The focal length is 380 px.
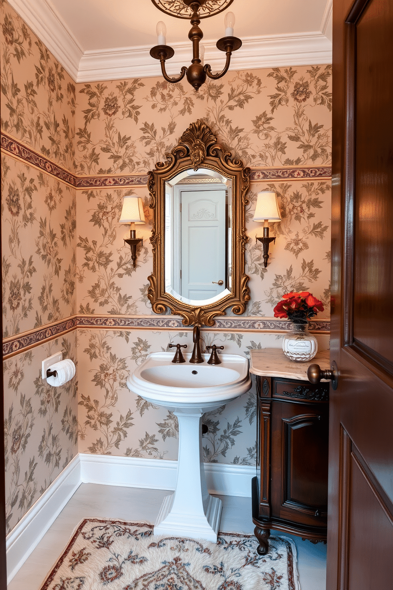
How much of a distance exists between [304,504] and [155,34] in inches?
101

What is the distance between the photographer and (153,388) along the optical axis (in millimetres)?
1837

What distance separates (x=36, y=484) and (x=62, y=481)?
0.30 meters

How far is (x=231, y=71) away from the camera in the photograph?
89.0 inches

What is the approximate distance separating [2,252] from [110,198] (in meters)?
0.92

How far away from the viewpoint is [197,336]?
87.5 inches

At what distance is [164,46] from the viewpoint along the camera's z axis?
1.41 metres

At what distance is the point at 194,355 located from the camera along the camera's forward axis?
2230 mm

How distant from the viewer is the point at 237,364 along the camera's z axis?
7.46 ft

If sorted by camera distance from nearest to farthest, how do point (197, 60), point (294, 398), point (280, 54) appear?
point (197, 60) → point (294, 398) → point (280, 54)

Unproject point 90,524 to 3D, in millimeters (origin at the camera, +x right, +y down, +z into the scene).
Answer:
(-575, 1239, 2074)

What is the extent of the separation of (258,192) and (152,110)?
82cm

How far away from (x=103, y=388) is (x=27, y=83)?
1764 millimetres

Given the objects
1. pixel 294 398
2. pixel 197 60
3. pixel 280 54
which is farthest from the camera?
pixel 280 54

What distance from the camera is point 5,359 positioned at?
1698mm

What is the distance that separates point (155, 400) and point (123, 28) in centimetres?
197

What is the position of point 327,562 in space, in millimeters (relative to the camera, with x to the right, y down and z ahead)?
(377, 769, 1104)

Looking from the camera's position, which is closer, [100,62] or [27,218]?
[27,218]

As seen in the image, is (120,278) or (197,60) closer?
(197,60)

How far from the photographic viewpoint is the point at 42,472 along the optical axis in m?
2.05

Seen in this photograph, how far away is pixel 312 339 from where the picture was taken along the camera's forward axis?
1940mm

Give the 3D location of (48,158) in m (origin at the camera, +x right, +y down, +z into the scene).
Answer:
(-0.80, -0.74, 2.08)
